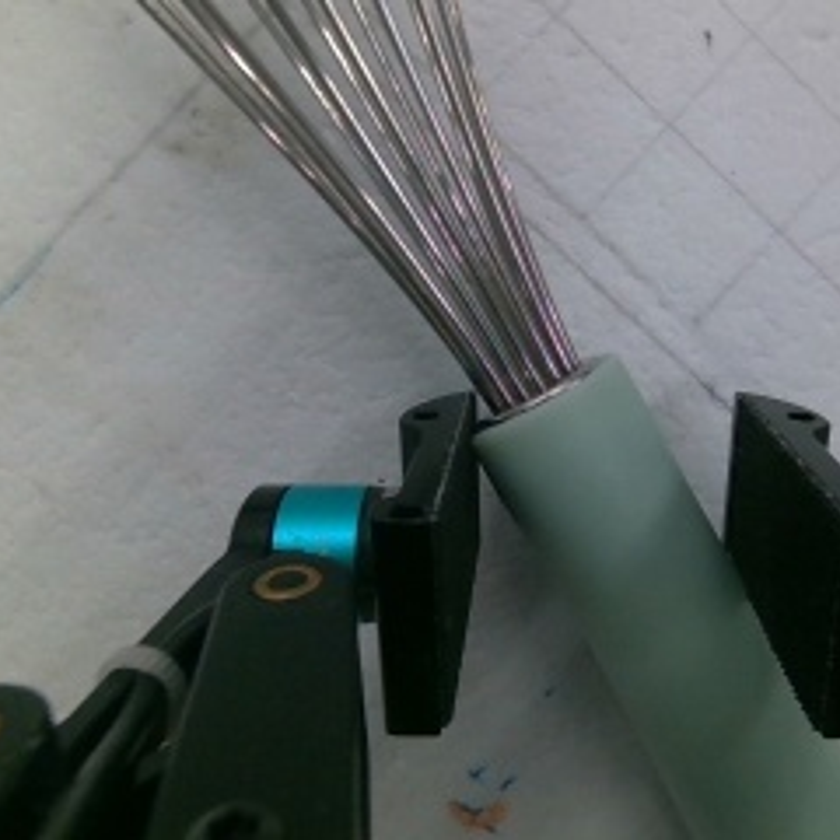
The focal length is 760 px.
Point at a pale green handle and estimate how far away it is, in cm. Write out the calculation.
Position in the image: (764, 782)
Edge pixels: (610, 678), (743, 600)
Apparent span = sqrt((743 - 610)^2 + (678 - 600)^2) = 154 px
Real span ≈ 1.8 cm
Distance = focal length * real span / apparent span = 760 * 1.8 / 154 = 8.9 cm
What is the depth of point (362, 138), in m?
0.09
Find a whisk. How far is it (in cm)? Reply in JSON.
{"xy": [358, 96], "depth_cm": 8.9}
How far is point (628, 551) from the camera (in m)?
0.09
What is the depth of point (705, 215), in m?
0.12
